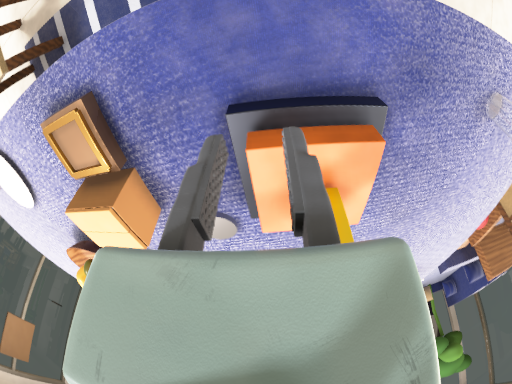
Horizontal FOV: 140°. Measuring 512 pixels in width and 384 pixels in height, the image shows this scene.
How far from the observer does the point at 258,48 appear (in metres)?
0.218

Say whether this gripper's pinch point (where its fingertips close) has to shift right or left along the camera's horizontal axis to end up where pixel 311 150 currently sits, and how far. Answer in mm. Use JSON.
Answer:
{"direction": "right", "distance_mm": 64}

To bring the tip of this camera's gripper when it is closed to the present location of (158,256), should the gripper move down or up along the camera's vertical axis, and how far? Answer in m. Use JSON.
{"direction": "down", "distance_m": 0.055}

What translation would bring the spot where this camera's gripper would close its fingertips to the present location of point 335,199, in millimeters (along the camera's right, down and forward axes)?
(97, 49, 113)

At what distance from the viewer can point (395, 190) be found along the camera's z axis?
0.393 metres

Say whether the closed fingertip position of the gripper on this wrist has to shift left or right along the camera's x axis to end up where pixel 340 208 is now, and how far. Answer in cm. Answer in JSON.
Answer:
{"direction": "right", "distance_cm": 9.9}

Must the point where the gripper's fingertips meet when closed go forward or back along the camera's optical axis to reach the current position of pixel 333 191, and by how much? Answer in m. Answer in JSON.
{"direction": "forward", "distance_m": 0.122}

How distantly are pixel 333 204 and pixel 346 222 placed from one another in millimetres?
29

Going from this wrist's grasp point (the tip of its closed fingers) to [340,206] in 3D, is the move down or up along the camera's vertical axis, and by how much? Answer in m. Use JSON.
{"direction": "down", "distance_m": 0.057}

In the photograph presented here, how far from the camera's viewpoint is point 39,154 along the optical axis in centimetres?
31.9

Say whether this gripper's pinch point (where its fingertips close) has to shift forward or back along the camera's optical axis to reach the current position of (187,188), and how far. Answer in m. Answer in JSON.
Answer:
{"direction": "back", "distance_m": 0.045}

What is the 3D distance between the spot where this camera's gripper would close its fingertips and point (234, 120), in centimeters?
14.1

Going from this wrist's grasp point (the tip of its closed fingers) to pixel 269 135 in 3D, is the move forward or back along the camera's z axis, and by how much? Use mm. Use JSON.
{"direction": "forward", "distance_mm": 118}

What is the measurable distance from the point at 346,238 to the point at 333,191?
0.068 m

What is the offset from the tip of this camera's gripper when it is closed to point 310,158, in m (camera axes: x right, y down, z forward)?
(0.024, 0.025, -0.042)

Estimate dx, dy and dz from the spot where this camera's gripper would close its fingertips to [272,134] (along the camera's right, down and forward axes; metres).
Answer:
(0.021, -0.030, 0.118)

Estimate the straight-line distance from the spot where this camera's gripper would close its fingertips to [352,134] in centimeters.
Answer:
15.7

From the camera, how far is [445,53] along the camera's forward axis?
0.575ft

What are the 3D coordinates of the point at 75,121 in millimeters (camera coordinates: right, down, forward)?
(-297, -116, 241)
